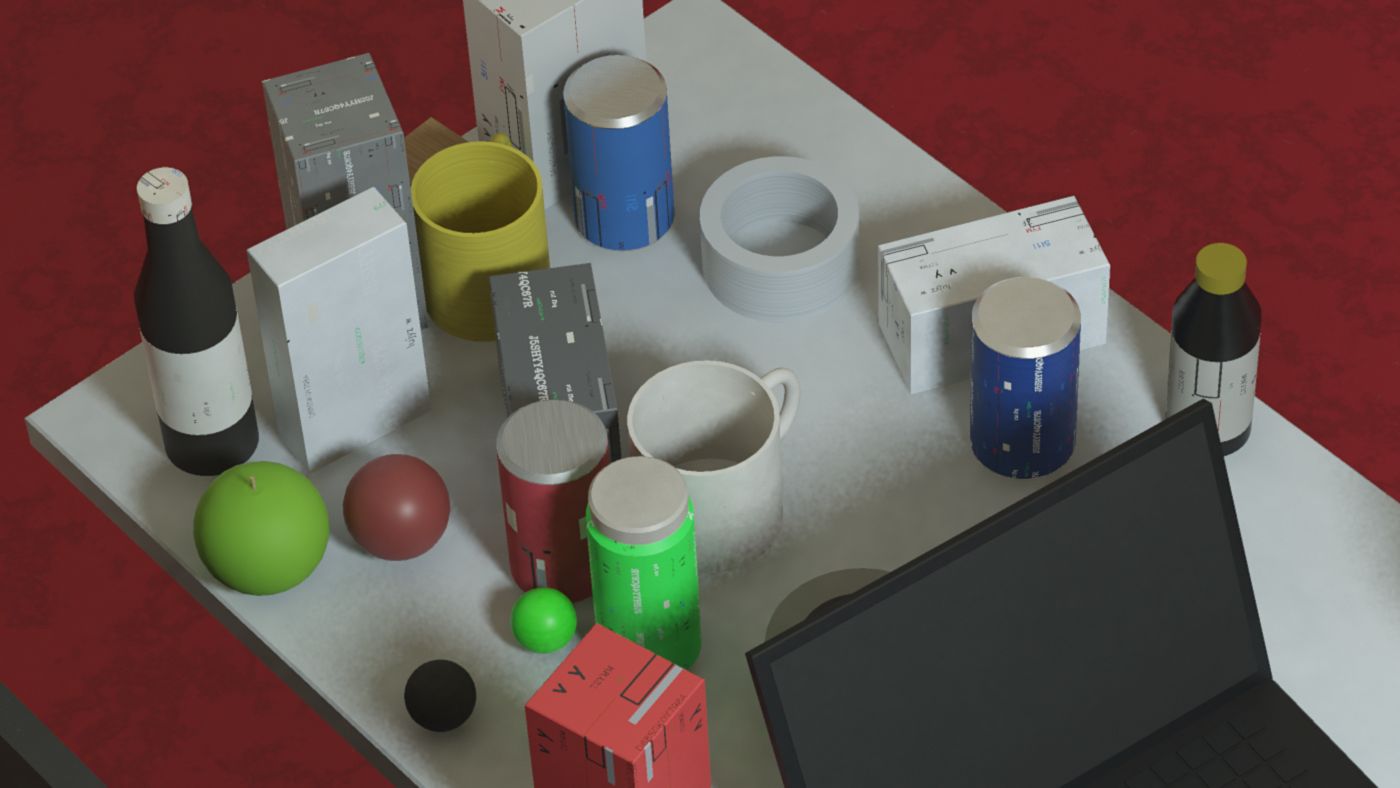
How far back from the lens is pixel (1224, 66), in m? No need to be exact. Reply in plain English.

That's 4.1 metres.

Please report the distance between the lens and the ball at (543, 620). I need it in m. No need to be exact. Reply in plain English.

It's roughly 2.5 metres from the lens.

How far is pixel (243, 461) from me, looking through this camera, in m? No need to be exact. Reply in plain English.

Somewhere near 2.6 metres.

Measure the straight-line distance from the ball at (543, 620) to the can at (1024, 377). I need it in m. No need to be exact. Reply in plain English.

Best guess: 0.3 metres.

distance from camera to the can at (1024, 377), in m? No need to be exact. Reply in plain English.

The can at (1024, 377) sits about 2.5 metres away.

Estimate depth: the bottle at (1216, 344). I need it in m. No need to be exact. Reply in plain English.

2.5 metres or so.

